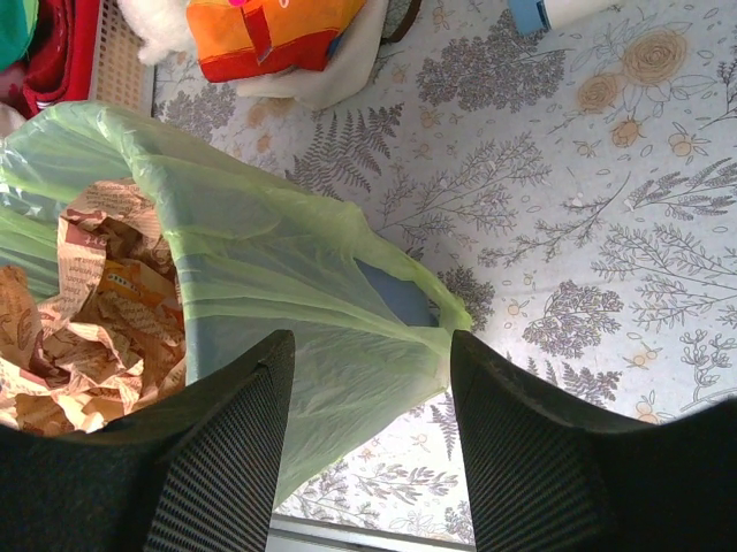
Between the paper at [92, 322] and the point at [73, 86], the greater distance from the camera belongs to the point at [73, 86].
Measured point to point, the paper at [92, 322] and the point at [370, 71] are 36 cm apart.
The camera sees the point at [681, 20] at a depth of 31 cm.
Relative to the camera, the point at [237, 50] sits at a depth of 47 cm.
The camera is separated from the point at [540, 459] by 7 cm.
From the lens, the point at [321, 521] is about 46 cm away.
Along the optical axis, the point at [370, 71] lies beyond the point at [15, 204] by 17 cm.
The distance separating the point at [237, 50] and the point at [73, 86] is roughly 20 cm.
